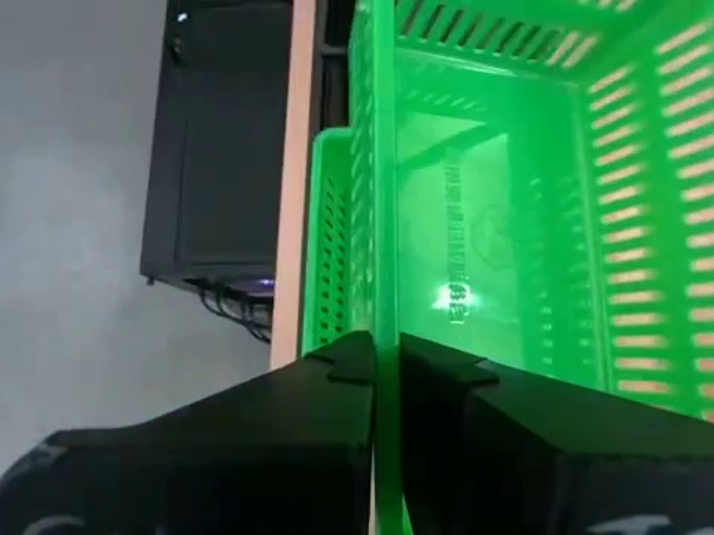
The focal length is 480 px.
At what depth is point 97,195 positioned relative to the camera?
1.149m

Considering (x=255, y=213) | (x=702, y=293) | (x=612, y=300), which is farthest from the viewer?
(x=255, y=213)

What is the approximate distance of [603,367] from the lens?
185 mm

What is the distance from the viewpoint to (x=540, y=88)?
202 mm

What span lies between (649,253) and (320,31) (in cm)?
22.6

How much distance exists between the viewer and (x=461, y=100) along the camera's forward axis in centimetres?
19.2

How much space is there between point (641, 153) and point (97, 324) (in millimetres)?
1161

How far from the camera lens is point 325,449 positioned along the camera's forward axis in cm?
3.4

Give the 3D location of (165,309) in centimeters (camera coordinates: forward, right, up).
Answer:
(108.3, -43.9, -9.7)

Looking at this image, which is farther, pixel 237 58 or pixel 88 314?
pixel 88 314

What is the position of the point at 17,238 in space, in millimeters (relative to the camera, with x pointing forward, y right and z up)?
(1143, -838, 72)

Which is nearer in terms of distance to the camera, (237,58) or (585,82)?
(585,82)

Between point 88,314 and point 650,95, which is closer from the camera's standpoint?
point 650,95

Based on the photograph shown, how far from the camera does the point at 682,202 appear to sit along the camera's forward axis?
0.538 feet

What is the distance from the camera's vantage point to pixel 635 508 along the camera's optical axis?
37 mm

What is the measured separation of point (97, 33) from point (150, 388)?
0.941 m

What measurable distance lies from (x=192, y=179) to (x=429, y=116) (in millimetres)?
525

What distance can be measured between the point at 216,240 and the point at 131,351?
0.597m

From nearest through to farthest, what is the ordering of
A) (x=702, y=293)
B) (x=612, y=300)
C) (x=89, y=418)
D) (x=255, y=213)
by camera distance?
(x=702, y=293)
(x=612, y=300)
(x=255, y=213)
(x=89, y=418)

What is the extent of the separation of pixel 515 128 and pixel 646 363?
3.94 inches

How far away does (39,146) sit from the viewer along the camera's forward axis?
118.9cm

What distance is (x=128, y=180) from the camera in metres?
1.152

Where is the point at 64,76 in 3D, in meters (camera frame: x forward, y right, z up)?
(1.225, -0.767, 0.501)
